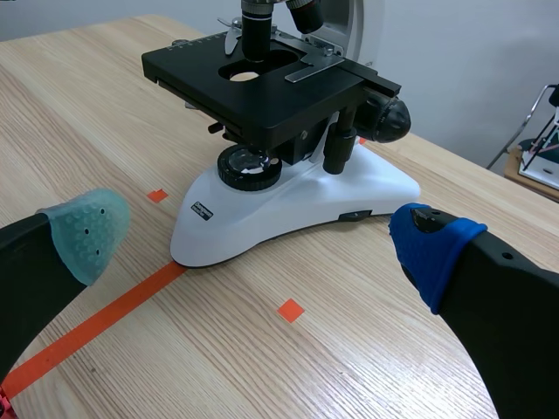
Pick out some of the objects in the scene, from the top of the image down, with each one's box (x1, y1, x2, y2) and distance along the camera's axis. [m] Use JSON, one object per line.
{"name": "white and black microscope", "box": [142, 0, 420, 267], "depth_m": 0.256}
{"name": "orange tape square", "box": [148, 189, 169, 203], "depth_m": 0.419}
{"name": "orange tape strip", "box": [2, 262, 186, 398], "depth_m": 0.271}
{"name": "orange tape square", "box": [277, 299, 305, 323], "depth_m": 0.331}

